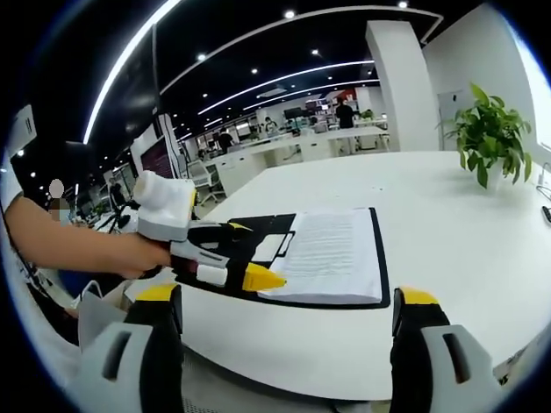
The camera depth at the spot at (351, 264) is 11.9 in.
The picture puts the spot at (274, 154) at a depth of 136.7 in.
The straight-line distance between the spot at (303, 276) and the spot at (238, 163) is 106.0 in.
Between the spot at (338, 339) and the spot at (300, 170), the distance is 36.9 in.
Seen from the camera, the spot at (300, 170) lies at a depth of 41.2 in.
